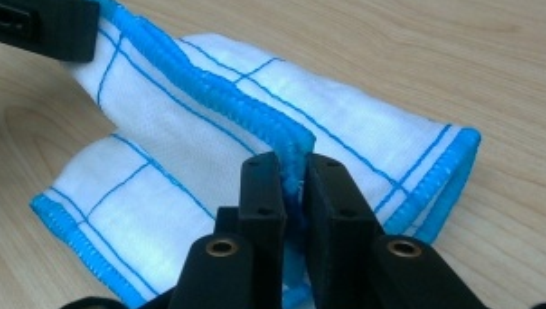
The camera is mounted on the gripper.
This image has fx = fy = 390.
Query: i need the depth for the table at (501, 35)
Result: 23.0 cm
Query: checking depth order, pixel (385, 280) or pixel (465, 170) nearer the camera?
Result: Pixel (385, 280)
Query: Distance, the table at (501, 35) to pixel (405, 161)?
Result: 13.9 cm
